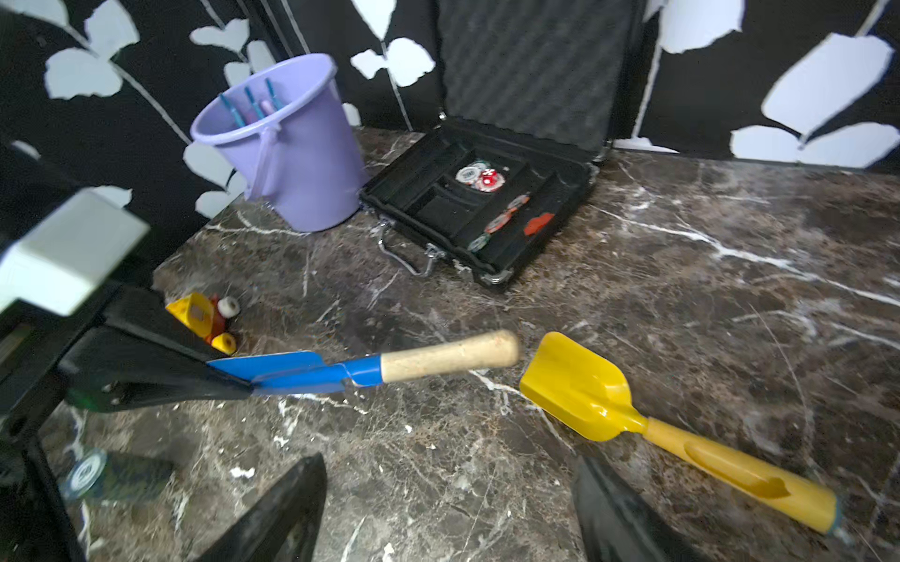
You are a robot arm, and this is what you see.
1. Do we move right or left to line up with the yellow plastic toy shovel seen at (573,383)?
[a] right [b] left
[a]
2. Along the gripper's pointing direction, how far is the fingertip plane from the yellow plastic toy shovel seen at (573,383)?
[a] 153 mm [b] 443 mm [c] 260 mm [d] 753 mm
[a]
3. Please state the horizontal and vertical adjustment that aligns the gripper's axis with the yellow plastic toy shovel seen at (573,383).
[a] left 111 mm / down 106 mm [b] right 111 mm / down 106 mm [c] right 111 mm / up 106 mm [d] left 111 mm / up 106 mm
[b]
